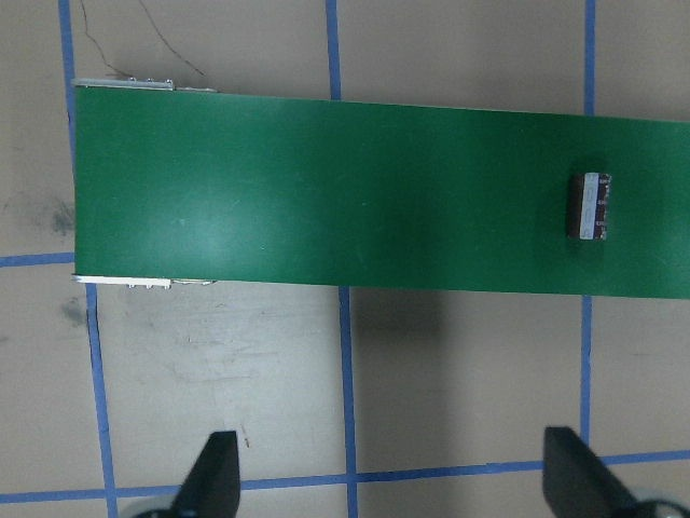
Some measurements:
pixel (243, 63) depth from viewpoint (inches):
18
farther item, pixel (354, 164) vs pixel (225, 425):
pixel (225, 425)
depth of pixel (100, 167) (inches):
16
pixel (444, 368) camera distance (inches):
20
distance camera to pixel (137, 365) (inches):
19
